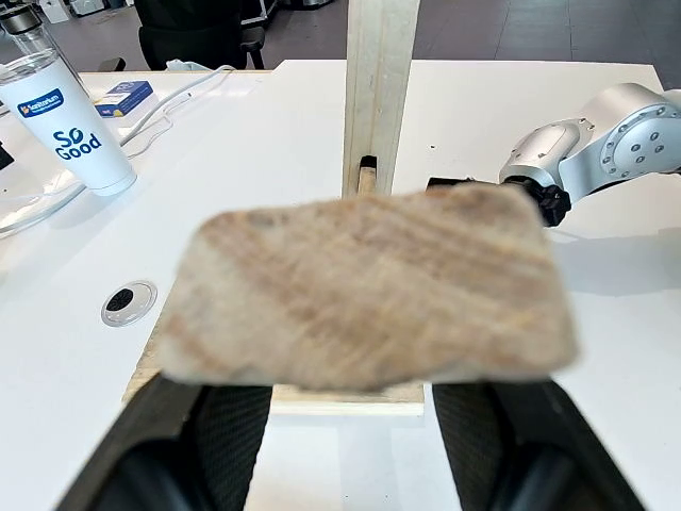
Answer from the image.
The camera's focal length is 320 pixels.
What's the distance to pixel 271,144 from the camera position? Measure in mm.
508 mm.

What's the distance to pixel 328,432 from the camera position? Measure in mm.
242 mm.

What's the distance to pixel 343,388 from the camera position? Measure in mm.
53 mm.

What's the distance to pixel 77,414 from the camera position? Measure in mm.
276 mm.

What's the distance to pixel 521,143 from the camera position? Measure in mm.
284 mm.

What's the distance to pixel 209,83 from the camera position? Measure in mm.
685 mm.

